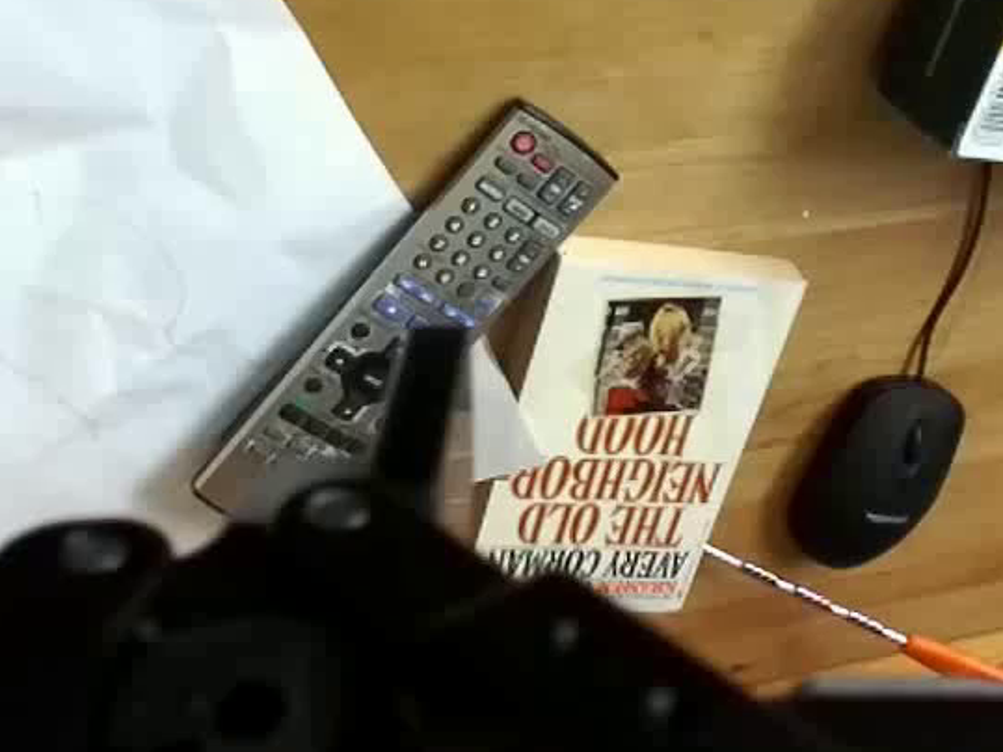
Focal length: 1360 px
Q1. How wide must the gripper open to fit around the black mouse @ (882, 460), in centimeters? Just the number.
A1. 5.8

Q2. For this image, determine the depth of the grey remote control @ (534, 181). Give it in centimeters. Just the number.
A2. 48.4

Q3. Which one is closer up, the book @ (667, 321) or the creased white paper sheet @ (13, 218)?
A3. creased white paper sheet

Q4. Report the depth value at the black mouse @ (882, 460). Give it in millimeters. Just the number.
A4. 597

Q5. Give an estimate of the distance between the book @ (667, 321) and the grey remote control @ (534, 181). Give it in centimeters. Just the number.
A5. 8.6

